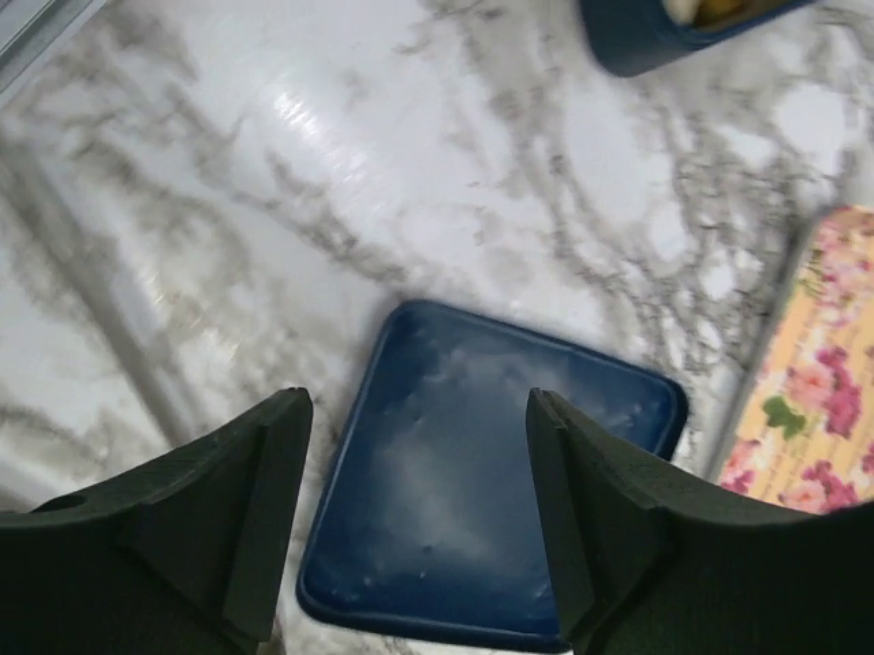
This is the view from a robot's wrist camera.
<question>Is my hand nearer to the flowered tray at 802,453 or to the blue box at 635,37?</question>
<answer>The blue box — that one's closer.</answer>
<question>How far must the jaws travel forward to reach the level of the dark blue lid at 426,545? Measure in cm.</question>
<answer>Around 2.0 centimeters forward.</answer>
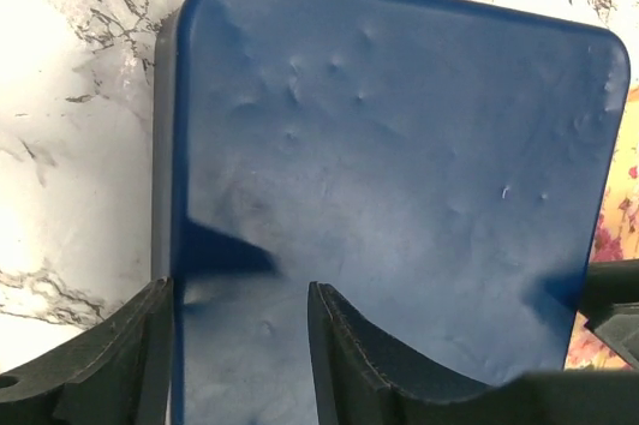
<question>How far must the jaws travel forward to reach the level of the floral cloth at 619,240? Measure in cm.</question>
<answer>Around 11.7 centimeters forward.</answer>
